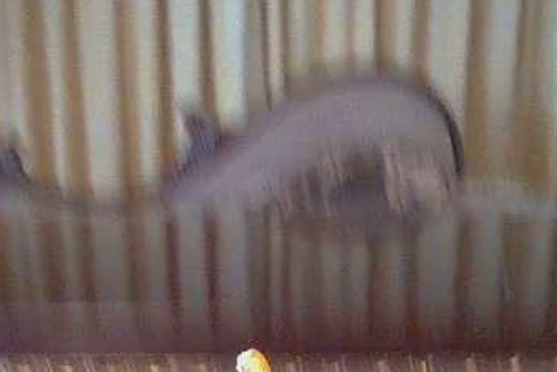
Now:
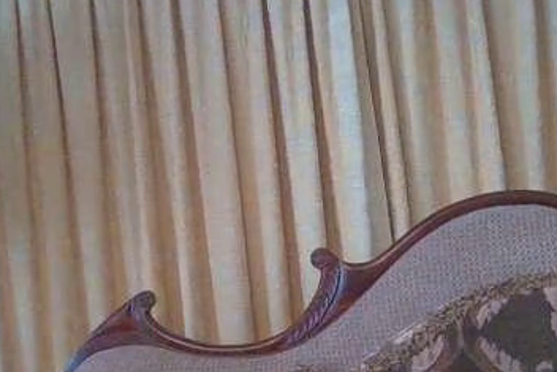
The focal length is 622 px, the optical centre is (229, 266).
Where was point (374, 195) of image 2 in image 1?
[250, 60]
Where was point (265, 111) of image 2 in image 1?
out of view
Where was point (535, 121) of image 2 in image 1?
[409, 2]
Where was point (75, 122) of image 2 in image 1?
out of view
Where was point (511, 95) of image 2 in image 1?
out of view
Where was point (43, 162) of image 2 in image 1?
out of view
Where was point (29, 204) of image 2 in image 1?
out of view
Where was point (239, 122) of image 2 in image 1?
out of view
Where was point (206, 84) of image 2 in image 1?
out of view
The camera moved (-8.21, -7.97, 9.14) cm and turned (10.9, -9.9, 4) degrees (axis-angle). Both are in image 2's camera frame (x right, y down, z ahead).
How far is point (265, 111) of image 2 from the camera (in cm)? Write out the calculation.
Same point in image 1: out of view, so can't triangulate
Depth by eye ≈ 235.4 cm
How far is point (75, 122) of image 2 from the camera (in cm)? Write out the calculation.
Same point in image 1: out of view, so can't triangulate
Depth by eye ≈ 251.1 cm
